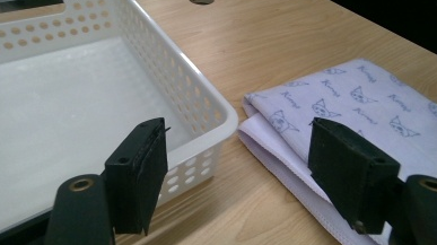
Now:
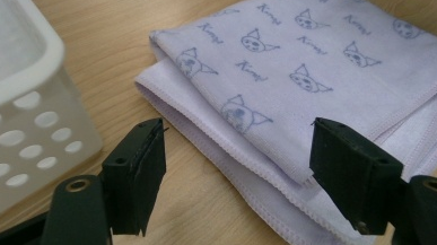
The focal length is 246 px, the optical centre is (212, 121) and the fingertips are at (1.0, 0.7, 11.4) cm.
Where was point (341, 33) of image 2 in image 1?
[387, 108]
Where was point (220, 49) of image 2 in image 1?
[299, 112]
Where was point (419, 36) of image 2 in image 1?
out of view
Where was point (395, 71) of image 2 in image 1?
[431, 143]
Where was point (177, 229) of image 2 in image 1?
[265, 242]
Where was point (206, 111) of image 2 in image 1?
[292, 156]
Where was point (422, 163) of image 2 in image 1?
out of view
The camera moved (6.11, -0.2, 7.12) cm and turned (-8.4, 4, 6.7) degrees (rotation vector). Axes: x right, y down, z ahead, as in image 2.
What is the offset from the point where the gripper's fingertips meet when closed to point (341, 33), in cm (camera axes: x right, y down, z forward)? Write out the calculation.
In image 1: (387, 108)
Lens distortion: small
With the camera's turn undone = (387, 108) rotated by (8.4, -4, -6.7) degrees = (361, 54)
Disparity in y = 54 - 33 = 21 px
Pixels from centre = 54 - 121 = -67 px
Depth = (focal length × move down - pixels from centre × move ahead) / disparity = (246 × (-0.2) - (-67) × 7.12) / 21 = (-49.2 - (-477.04)) / 21 = 427.84 / 21 = 20.4 cm
Right of the camera = (x - centre x) × depth / focal length = (341 - 212) × 20.4 / 246 = 10.7 cm
Down from the camera = (y - centre y) × depth / focal length = (33 - 121) × 20.4 / 246 = -7.3 cm
Offset = (right, down, depth) - fingertips = (10.7, -7.3, 20.4) - (1.0, 0.7, 11.4) = (9.7, -8.0, 9.0) cm
Between the fingers? no
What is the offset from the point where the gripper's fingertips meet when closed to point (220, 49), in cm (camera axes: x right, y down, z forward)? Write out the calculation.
In image 1: (299, 112)
Lens distortion: small
With the camera's turn undone = (299, 112) rotated by (8.4, -4, -6.7) degrees = (278, 67)
Disparity in x = 278 - 220 = 58 px
Pixels from centre = 278 - 212 = 66 px
Depth = (focal length × move right - pixels from centre × move ahead) / disparity = (246 × 6.11 - 66 × 7.12) / 58 = (1503.06 - 469.92) / 58 = 1033.14 / 58 = 17.8 cm
Right of the camera = (x - centre x) × depth / focal length = (220 - 212) × 17.8 / 246 = 0.6 cm
Down from the camera = (y - centre y) × depth / focal length = (49 - 121) × 17.8 / 246 = -5.2 cm
Offset = (right, down, depth) - fingertips = (0.6, -5.2, 17.8) - (1.0, 0.7, 11.4) = (-0.4, -5.9, 6.4) cm
Between the fingers? no
